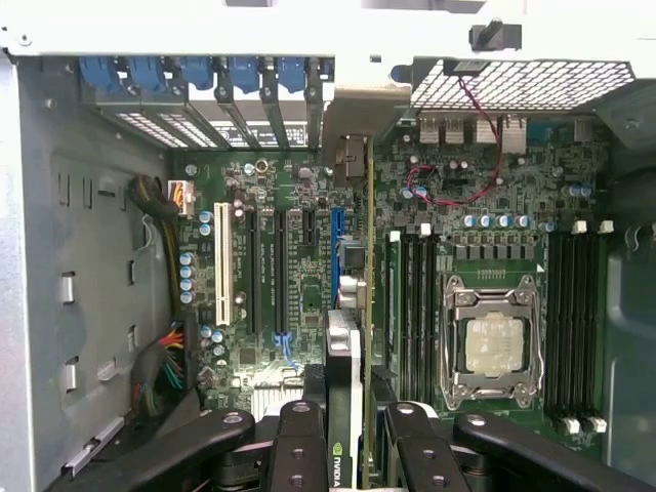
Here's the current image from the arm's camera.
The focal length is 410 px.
From where the picture was taken, point (124, 156) is about 0.226 m away.
Looking at point (536, 43) and point (567, 278), what sits nearer the lens is point (536, 43).
Point (527, 424) appears at a camera distance of 0.309 m.
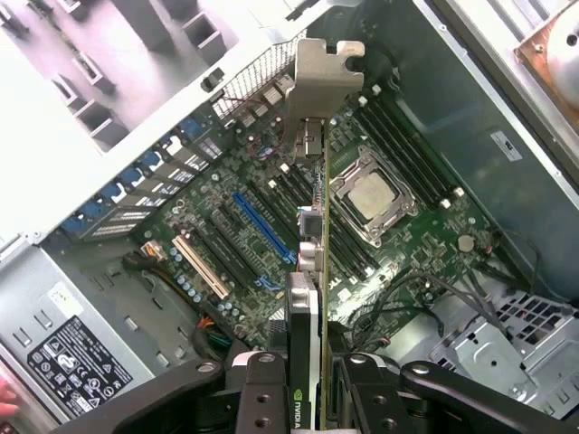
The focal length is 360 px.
From where the picture was taken, point (492, 148) is about 0.315 m away.
Looking at point (26, 353) and point (99, 48), what sits nearer the lens is point (26, 353).
Point (33, 289) appears at a camera distance of 0.256 m.
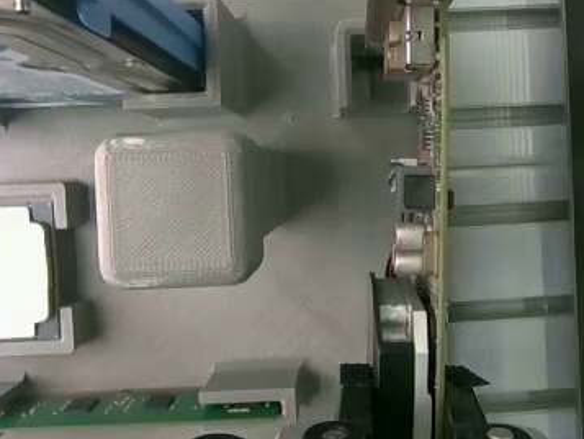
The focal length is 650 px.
From where the picture was taken, point (58, 174) is about 0.266 m away.
Looking at point (118, 130) and point (236, 251), what sits nearer the lens is point (236, 251).
Point (216, 81) appears at a camera distance of 0.220 m.
